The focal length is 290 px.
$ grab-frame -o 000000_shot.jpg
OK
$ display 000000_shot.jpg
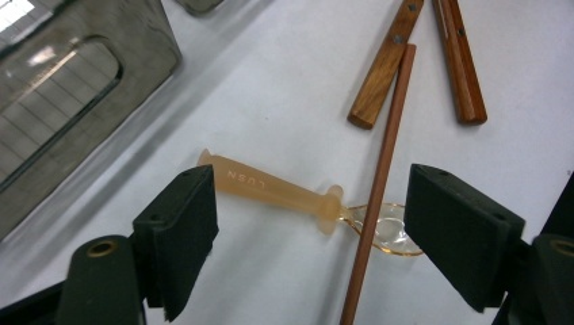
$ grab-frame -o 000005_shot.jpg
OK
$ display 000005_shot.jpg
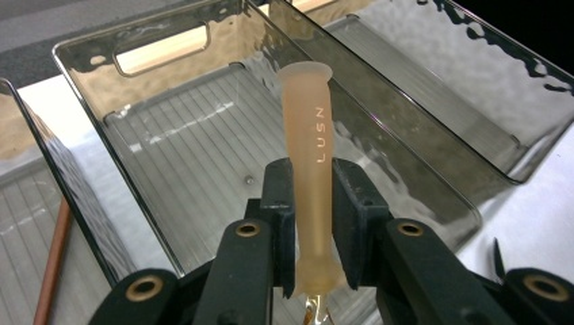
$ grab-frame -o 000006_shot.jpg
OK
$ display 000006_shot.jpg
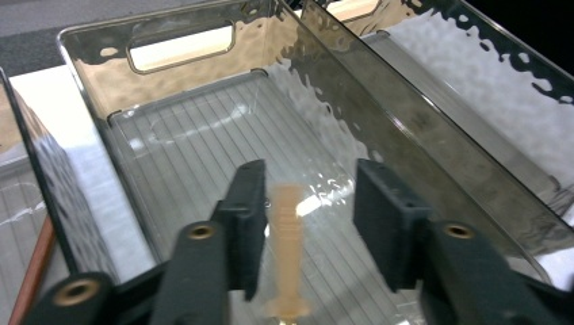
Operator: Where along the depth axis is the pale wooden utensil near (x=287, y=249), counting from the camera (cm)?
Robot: About 20.3 cm
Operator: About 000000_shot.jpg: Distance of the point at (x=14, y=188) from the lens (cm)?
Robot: About 12.9 cm
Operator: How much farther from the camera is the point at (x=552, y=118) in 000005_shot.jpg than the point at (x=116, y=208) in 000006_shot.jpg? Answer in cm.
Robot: 7.8 cm
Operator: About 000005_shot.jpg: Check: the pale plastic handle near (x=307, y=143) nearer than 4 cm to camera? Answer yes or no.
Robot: No
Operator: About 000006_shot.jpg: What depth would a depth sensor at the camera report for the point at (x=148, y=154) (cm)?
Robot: About 22.2 cm
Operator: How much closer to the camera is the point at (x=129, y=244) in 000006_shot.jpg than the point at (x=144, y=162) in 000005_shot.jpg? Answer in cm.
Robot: 5.6 cm
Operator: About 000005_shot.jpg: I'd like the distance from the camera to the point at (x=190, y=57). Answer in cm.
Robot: About 27.7 cm
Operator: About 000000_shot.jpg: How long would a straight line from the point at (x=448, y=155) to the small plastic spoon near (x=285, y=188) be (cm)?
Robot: About 10.6 cm
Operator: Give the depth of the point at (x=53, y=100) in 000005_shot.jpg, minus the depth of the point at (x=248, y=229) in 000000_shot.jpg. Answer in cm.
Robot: 10.6 cm
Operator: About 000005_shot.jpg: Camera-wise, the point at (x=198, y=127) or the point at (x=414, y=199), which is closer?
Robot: The point at (x=414, y=199)
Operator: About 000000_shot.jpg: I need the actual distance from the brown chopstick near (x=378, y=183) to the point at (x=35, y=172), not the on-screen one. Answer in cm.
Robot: About 16.9 cm
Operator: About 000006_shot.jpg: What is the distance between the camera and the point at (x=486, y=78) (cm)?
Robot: About 29.7 cm
